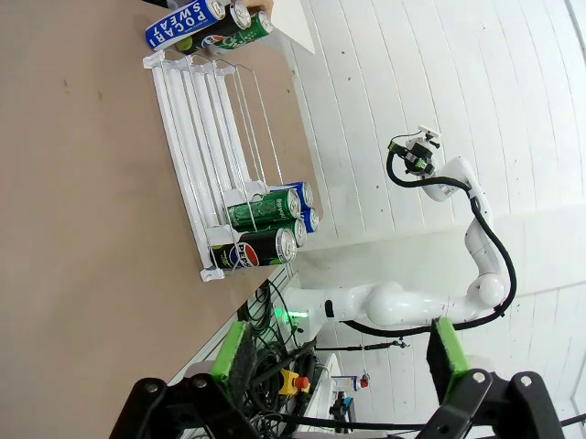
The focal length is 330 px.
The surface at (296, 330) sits 1.057 meters from the camera.
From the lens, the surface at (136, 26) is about 0.429 meters away.
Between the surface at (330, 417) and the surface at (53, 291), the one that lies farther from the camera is the surface at (330, 417).
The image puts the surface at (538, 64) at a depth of 1.423 meters.
